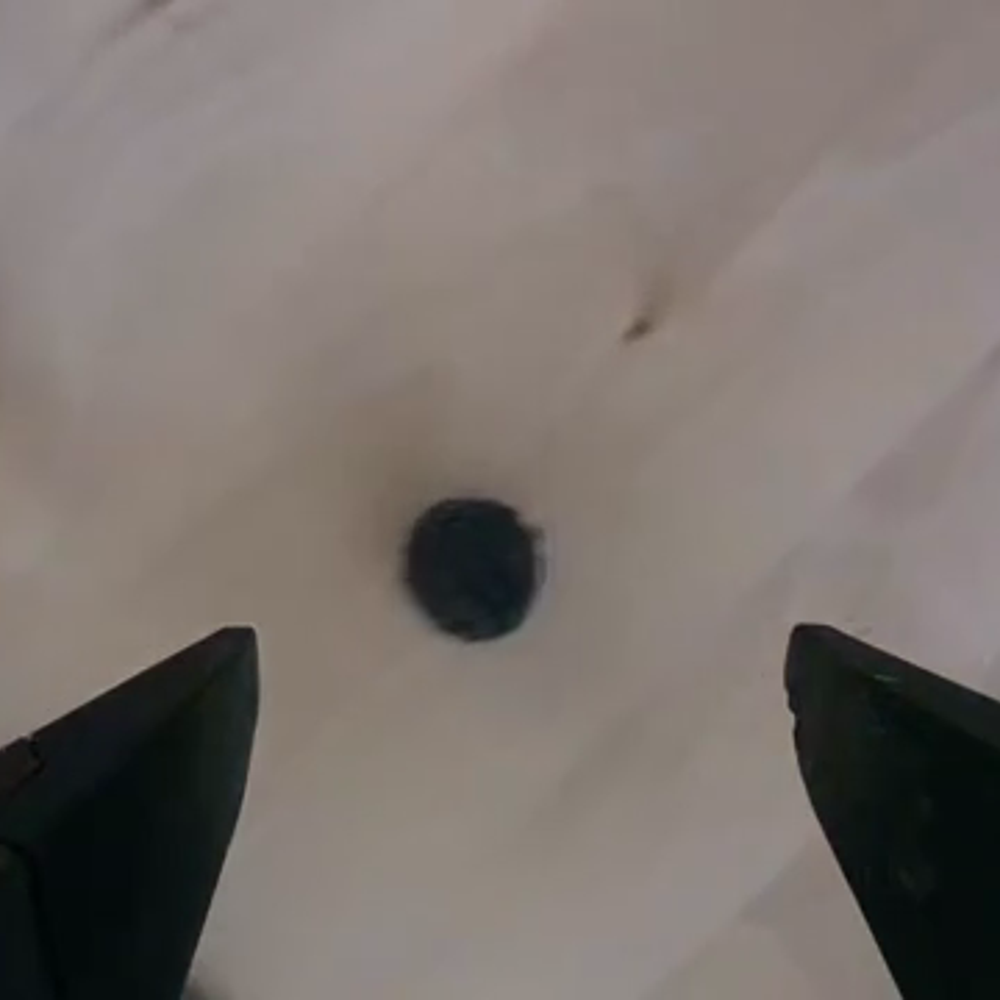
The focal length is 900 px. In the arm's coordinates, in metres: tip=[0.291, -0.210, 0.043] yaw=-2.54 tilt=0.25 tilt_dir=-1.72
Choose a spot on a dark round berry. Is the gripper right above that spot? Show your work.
Dark round berry: at (473, 565)
Where the gripper would land: (441, 592)
Offset right in the image ≈ 0.005 m
Offset up in the image ≈ 0.004 m
Image right, in the arm's axes = (cos(yaw), sin(yaw)) = (cos(-2.54), sin(-2.54)) = (-0.824, -0.566)
Image up, in the arm's axes = (-sin(yaw), cos(yaw)) = (0.566, -0.824)
Move = offset right × image right + offset up × image up = 0.005 × (-0.824, -0.566) + 0.004 × (0.566, -0.824) = (-0.002, -0.006) m
Goal = tip + move = (0.291, -0.210) + (-0.002, -0.006) = (0.289, -0.216) m
Length of the move = √((-0.002)² + (-0.006)²) = 0.006 m
Lined up (within 0.02 m)? 0.006 < 0.02, so yes
